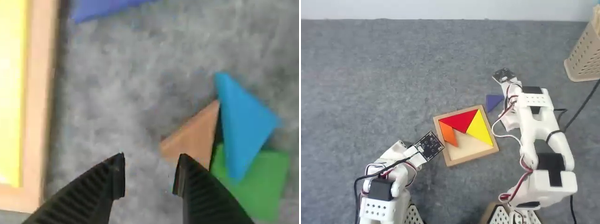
Operator: I need to know which of the surface at <119, 28> and the surface at <52, 156> is farther from the camera. Answer in a sentence.
Robot: Of the pair the surface at <119, 28> and the surface at <52, 156>, the one farther out is the surface at <52, 156>.
Operator: Find the real distance, not the image one, between the light blue triangle located at <242, 121> and the surface at <87, 101>. Round it. Answer in a sentence.
Robot: The surface at <87, 101> lies at a distance from the light blue triangle located at <242, 121> of about 7 centimeters.
Operator: How long would a straight line from the surface at <72, 79> to the surface at <119, 28> be? Round it. Answer in a sentence.
Robot: The distance from the surface at <72, 79> to the surface at <119, 28> is 3 centimeters.
Operator: distance from camera to the light blue triangle located at <242, 121>? Round it. Answer in a sentence.
Robot: Along the camera's viewing axis, the light blue triangle located at <242, 121> is 12 centimeters out.
Operator: How far is the surface at <101, 3> to the surface at <52, 156>? Round it. Answer in a sentence.
Robot: The direct distance between the surface at <101, 3> and the surface at <52, 156> works out to 8 centimeters.
Operator: From this vantage point, how far off is the surface at <72, 79>? Round it. Answer in a sentence.
Robot: The surface at <72, 79> lies at roughly 12 centimeters from the camera.
